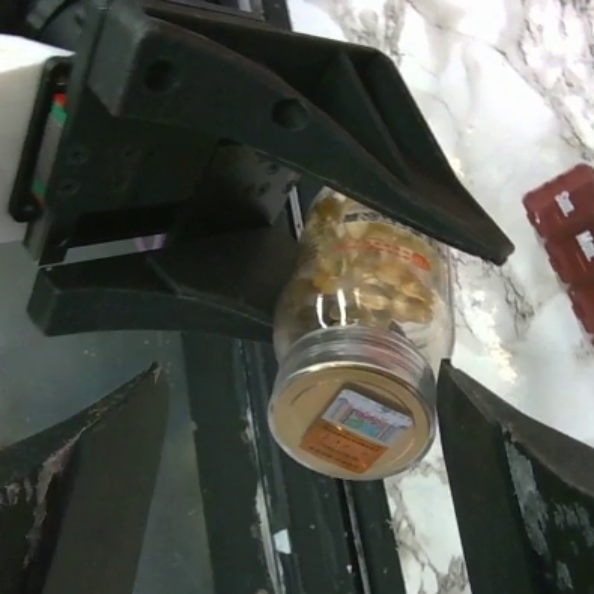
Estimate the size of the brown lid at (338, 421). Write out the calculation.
True size ~ 3.8 cm
Edge pixels: (272, 421), (433, 421)
Size in pixels = 433 - 272 = 161 px
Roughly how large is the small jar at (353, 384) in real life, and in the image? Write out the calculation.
True size ~ 7.1 cm
Edge pixels: (336, 475), (385, 217)
Size in pixels = sqrt((385 - 336)**2 + (475 - 217)**2) = 263 px
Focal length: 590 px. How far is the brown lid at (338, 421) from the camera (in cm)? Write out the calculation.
Distance = focal length * true size / size in pixels = 590 * 3.8 / 161 = 13.9 cm
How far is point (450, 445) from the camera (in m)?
0.14
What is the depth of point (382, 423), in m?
0.14
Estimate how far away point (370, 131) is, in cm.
17.2
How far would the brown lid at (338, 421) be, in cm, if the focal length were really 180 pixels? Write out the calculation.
Distance = focal length * true size / size in pixels = 180 * 3.8 / 161 = 4.2 cm
